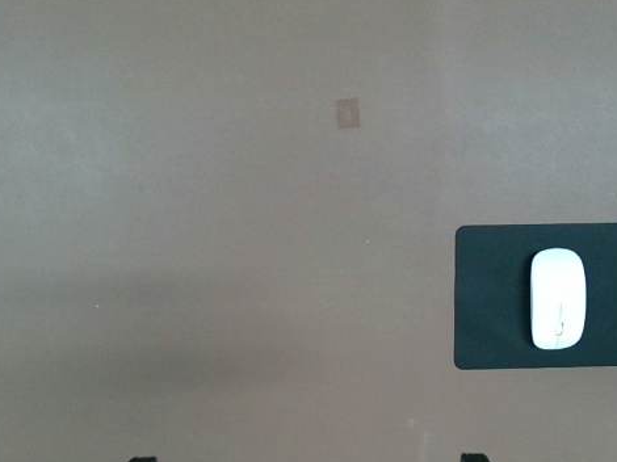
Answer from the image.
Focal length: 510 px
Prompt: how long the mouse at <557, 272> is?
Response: approx. 109mm

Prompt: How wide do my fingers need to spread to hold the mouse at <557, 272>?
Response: approx. 60mm

